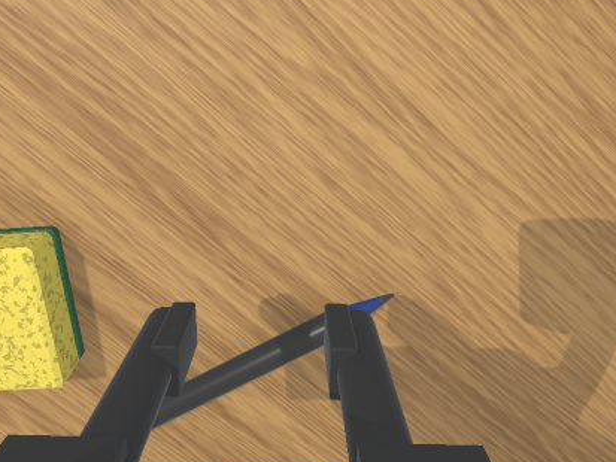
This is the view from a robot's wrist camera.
The marker at (252, 364) has a depth from the camera of 23.4 cm.
From the marker at (252, 364) to the surface at (248, 38) it is 13.9 cm.
From the lens, the surface at (261, 307) is about 23.7 cm away.
From the lens, the surface at (160, 54) is about 19.6 cm away.
